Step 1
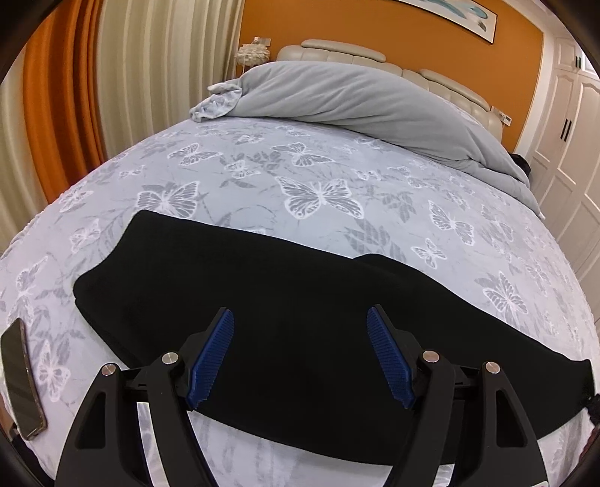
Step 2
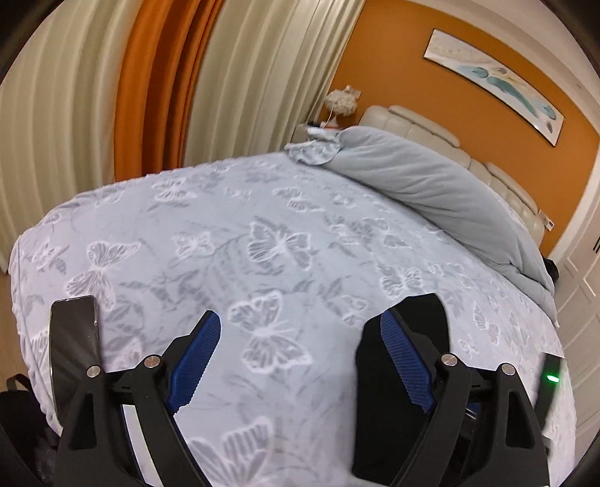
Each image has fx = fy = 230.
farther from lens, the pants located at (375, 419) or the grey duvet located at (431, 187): The grey duvet
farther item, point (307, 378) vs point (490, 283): Point (490, 283)
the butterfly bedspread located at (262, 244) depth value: 40 cm
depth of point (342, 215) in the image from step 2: 59 cm
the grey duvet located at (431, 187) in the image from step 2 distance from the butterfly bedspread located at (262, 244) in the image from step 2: 70 cm
